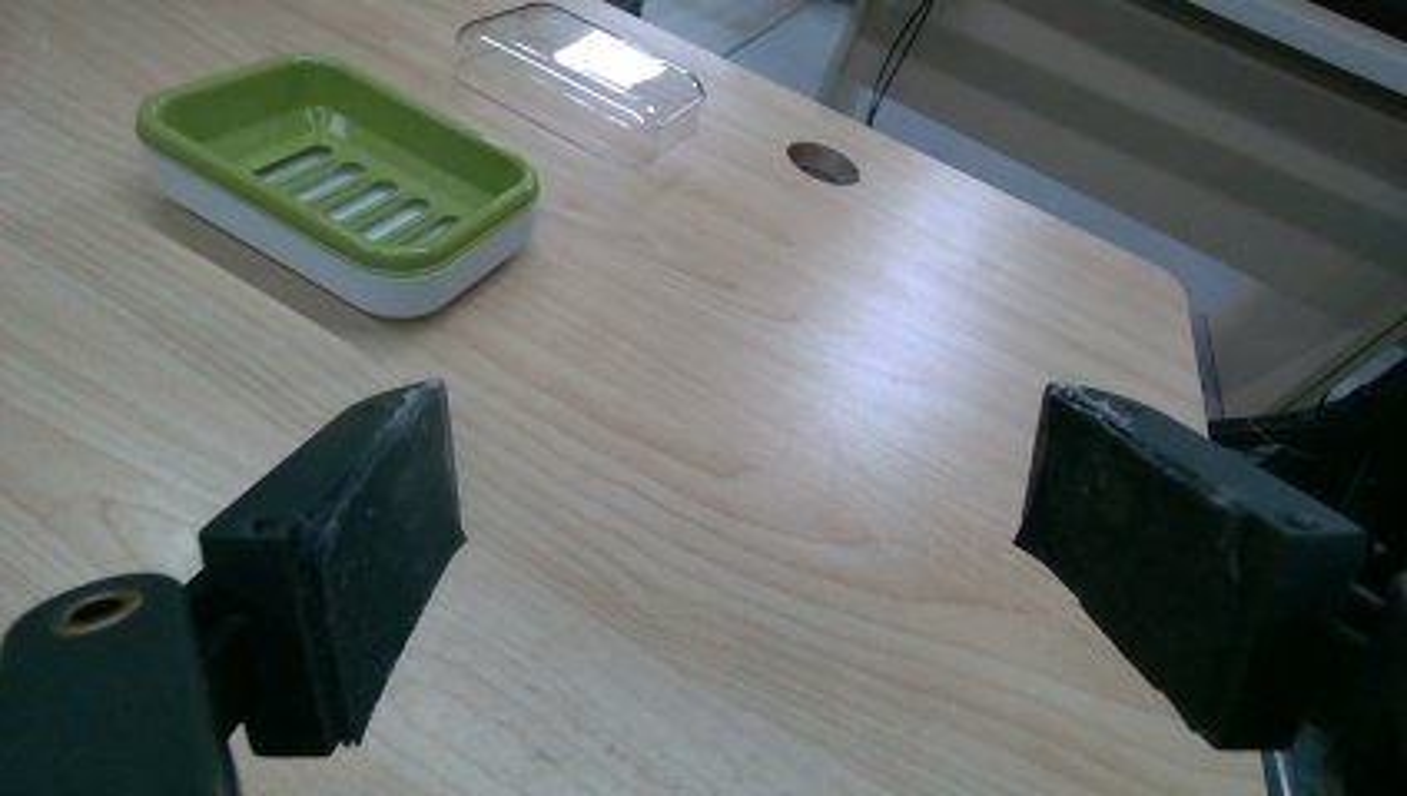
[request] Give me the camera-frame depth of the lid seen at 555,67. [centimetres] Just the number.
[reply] 39.4
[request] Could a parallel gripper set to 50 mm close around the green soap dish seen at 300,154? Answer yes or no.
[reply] No
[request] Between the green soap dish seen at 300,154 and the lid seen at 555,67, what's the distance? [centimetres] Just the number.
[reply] 14.9
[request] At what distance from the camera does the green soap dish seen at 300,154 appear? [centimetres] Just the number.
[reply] 30.4
